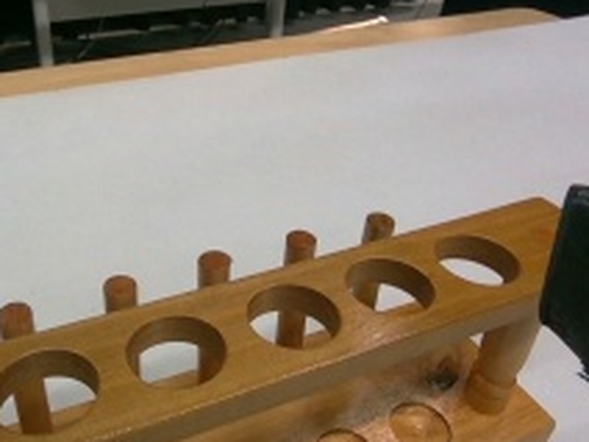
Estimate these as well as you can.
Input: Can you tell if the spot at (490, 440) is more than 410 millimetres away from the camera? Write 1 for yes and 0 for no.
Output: 0
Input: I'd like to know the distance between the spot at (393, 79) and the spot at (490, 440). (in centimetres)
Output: They're about 34.4 centimetres apart.
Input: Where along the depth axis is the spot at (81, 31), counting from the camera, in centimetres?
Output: The camera is 210.2 centimetres from the spot at (81, 31).
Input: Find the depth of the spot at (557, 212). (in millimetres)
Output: Roughly 206 millimetres.
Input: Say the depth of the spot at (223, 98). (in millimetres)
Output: Close to 448 millimetres.
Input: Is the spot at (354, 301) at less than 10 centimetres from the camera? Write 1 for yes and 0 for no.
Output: 0
